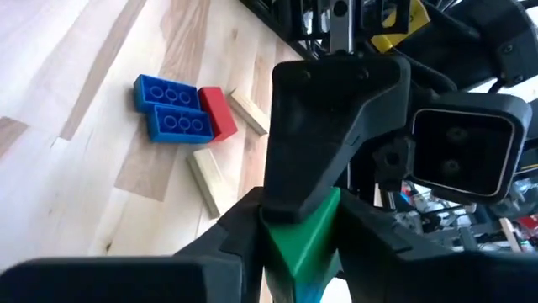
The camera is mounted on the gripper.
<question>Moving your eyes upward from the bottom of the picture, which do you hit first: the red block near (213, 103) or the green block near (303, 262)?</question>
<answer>the green block</answer>
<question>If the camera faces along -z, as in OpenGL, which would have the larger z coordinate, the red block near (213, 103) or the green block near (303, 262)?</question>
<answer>the green block</answer>
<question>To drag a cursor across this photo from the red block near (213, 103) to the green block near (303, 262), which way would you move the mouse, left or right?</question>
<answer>right</answer>
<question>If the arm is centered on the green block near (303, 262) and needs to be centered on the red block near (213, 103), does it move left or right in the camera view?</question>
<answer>left</answer>
